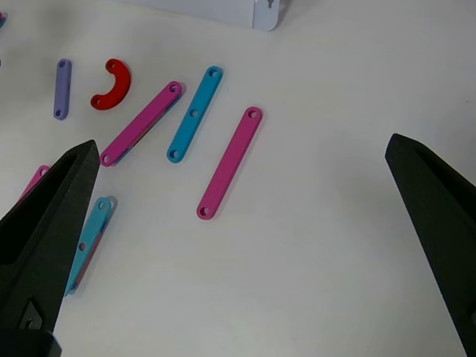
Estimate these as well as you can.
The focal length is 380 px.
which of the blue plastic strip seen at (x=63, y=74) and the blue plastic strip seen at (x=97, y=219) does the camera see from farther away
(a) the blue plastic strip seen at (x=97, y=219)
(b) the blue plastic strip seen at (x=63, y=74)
(b)

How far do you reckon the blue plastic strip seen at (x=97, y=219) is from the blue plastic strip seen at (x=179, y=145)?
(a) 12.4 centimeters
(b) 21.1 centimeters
(a)

